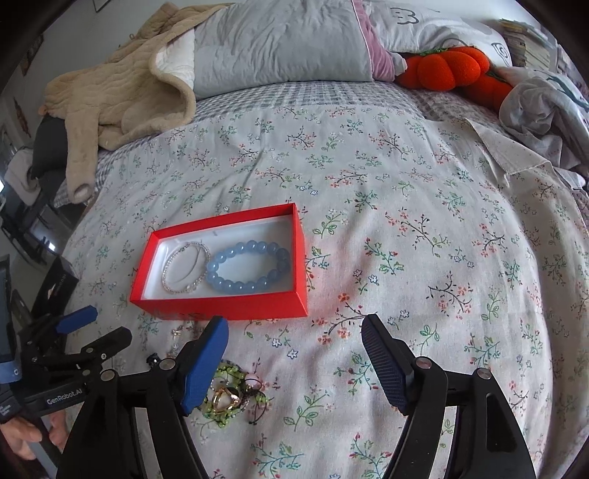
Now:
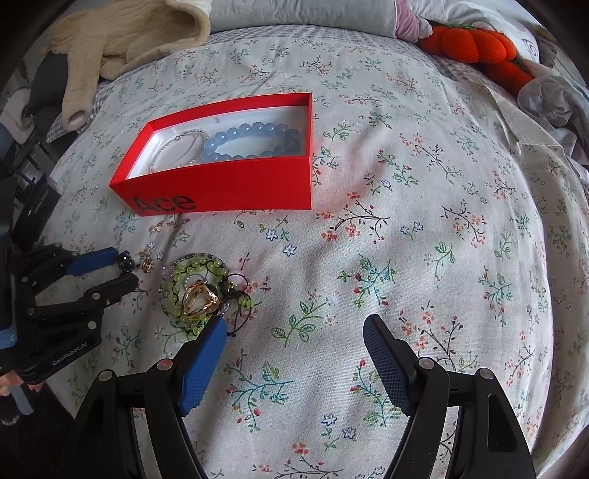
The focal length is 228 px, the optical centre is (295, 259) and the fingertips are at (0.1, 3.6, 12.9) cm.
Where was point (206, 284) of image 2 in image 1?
[228, 388]
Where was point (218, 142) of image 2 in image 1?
[218, 261]
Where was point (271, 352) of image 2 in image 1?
[285, 434]
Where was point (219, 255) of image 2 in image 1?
[236, 361]
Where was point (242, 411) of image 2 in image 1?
[266, 476]
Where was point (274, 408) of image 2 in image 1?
[290, 472]
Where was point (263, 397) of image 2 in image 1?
[281, 466]
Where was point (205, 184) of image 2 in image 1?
[215, 308]
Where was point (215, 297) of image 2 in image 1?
[236, 398]
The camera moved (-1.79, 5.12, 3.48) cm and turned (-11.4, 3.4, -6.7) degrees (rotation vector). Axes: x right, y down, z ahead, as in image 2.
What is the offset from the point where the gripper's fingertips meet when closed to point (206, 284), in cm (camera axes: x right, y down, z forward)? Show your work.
Match in image 1: (228, 388)
Lens distortion: too large to triangulate
Estimated depth: about 15.1 cm
Right of the camera: about -6.3 cm
Down from the camera: about 1.8 cm
From the fingertips = (right, down, depth) - fingertips = (-6.3, 1.8, 15.1) - (0.1, 3.6, 12.9) = (-6.4, -1.8, 2.2) cm
If I closed now, would that point be between the fingertips? no
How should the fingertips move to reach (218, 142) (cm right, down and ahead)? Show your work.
Match in image 1: (218, 261)
Lens distortion: too large to triangulate
Estimated depth: about 16.6 cm
Right of the camera: about -6.5 cm
Down from the camera: about -9.9 cm
From the fingertips = (right, down, depth) - fingertips = (-6.5, -9.9, 16.6) - (0.1, 3.6, 12.9) = (-6.6, -13.5, 3.7) cm
If I closed now, would that point be between the fingertips? no
